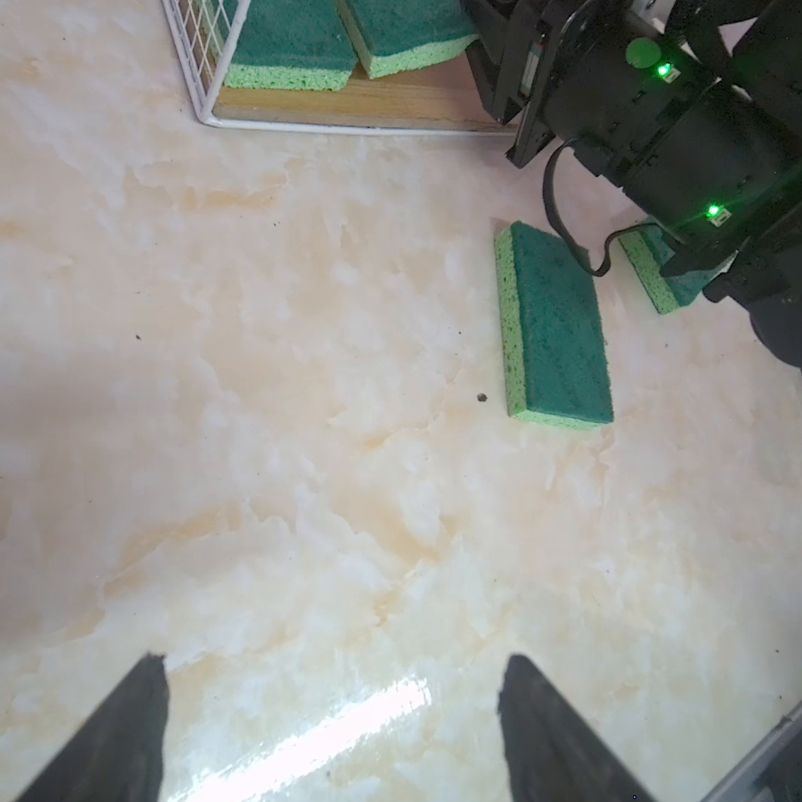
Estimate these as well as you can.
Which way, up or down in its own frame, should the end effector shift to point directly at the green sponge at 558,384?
In gripper coordinates, the vertical direction toward the green sponge at 558,384 is down.
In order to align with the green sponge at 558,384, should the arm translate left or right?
It's right for the green sponge at 558,384.
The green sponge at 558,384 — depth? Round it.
The camera is 30 centimetres from the green sponge at 558,384.
